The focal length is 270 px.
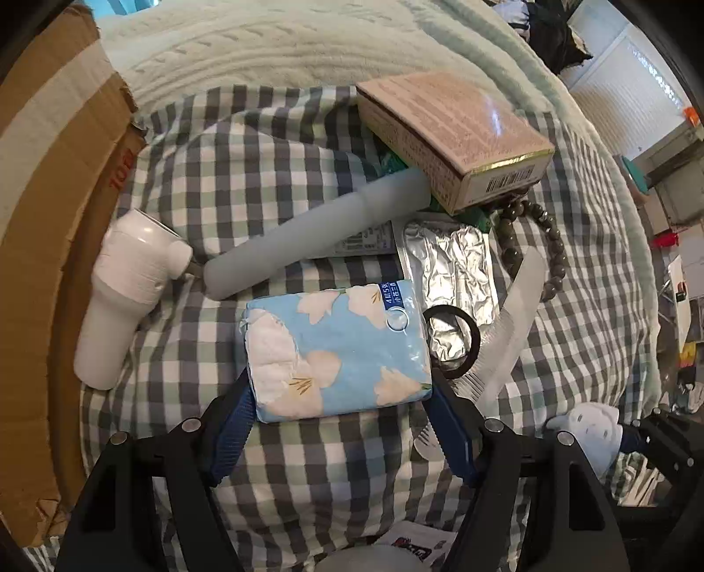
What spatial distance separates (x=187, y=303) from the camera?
12.5 cm

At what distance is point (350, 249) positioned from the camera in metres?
0.143

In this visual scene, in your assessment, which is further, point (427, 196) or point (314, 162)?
point (314, 162)

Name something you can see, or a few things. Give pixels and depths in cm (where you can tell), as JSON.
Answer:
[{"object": "tan carton", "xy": [453, 132], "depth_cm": 10.3}, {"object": "frosted tube", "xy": [317, 233], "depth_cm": 12.6}, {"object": "silver foil pouch", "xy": [453, 273], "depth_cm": 13.9}, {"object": "cardboard box", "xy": [53, 185]}, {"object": "pale green blanket", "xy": [264, 44]}, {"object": "blue flowered tissue pack", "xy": [337, 350], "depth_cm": 9.7}]

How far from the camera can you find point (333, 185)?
15.4 centimetres

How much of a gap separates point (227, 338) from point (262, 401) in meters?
0.041

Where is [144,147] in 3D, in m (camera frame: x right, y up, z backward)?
(-0.142, 0.109, -0.131)

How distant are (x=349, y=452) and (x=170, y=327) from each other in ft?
0.352

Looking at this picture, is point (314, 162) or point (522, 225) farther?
point (522, 225)

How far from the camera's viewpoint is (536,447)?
61mm

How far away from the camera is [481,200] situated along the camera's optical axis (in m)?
0.116

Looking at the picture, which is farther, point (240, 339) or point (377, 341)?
point (240, 339)

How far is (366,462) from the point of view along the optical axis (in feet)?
0.361

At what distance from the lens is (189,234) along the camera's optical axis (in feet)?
0.442

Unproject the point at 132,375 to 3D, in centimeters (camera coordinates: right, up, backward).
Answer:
(-11.5, -4.1, -11.1)

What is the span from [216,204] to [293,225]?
0.058 m

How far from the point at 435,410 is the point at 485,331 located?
0.074 metres

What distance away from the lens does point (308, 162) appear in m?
0.152
